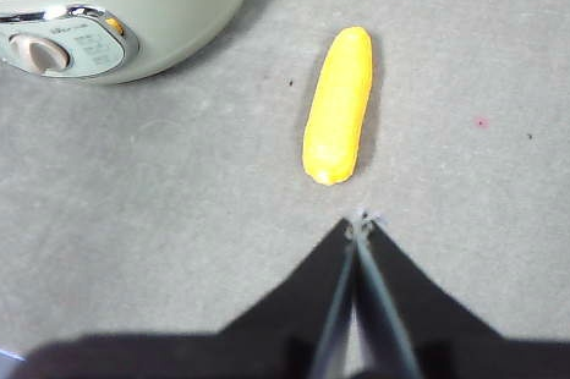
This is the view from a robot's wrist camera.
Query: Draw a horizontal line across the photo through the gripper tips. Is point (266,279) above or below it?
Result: Point (266,279) appears below the gripper tips in the photo.
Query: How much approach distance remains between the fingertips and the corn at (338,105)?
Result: I'd say 26.8 centimetres.
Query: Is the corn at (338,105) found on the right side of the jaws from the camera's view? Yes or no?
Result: no
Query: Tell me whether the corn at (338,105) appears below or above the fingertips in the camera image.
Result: In the camera image, the corn at (338,105) is above the fingertips.
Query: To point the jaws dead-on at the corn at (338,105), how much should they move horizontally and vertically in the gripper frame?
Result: You'd move 1.7 centimetres to the left and 6.2 centimetres down.
